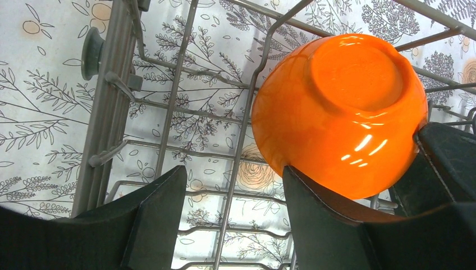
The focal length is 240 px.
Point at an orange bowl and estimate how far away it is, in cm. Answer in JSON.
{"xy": [337, 107], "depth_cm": 12.1}
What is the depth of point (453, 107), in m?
0.273
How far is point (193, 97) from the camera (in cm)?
18.2
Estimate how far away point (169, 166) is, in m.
0.180
